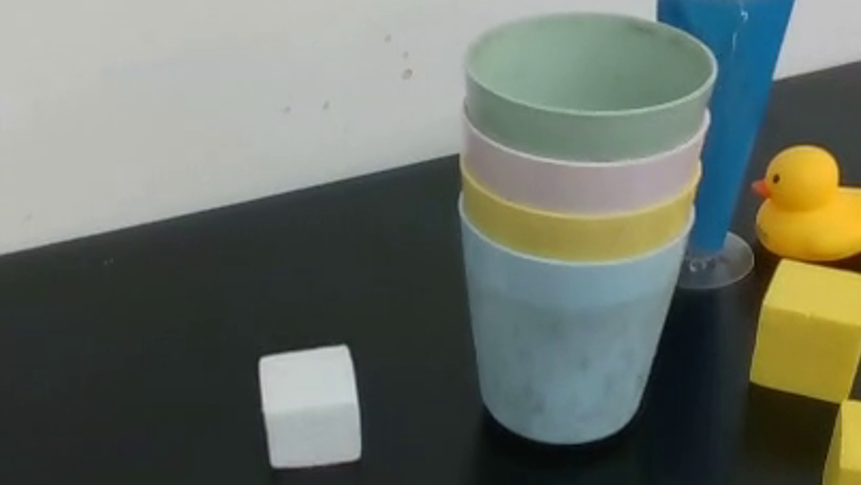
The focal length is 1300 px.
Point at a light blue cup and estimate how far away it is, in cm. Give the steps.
Pixel: (565, 332)
Edges: (473, 320), (658, 338)
Size in the image = sqrt((658 - 473)^2 + (338 - 320)^2) = 186 px
Real size: about 6.7 cm
Distance = focal length * real size / size in the image = 1300 * 6.7 / 186 = 46.8 cm
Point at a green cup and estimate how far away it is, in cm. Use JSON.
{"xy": [565, 86], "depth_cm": 44.7}
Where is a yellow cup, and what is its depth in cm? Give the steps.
Pixel: (535, 231)
Edges: (466, 214), (688, 216)
Size in the image = sqrt((688 - 466)^2 + (216 - 214)^2) = 222 px
Real size: about 7.4 cm
Distance = focal length * real size / size in the image = 1300 * 7.4 / 222 = 43.3 cm
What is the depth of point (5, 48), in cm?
55.9
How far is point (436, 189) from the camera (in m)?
0.662
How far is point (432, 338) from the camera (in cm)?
54.8
